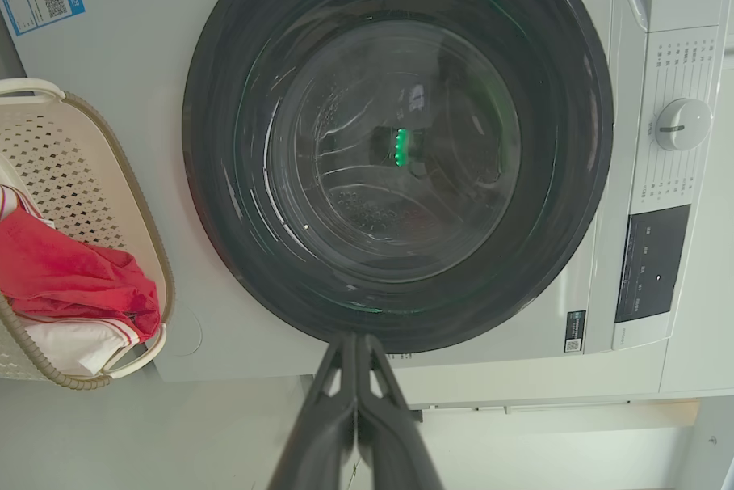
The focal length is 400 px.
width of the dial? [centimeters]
5.1 centimeters
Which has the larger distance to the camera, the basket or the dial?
The basket
